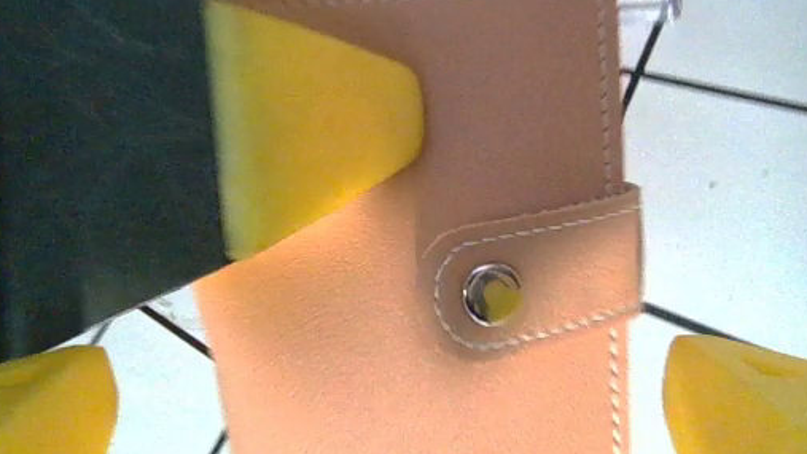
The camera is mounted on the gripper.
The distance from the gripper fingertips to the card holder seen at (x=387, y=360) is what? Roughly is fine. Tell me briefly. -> The Euclidean distance from the gripper fingertips to the card holder seen at (x=387, y=360) is 1cm.
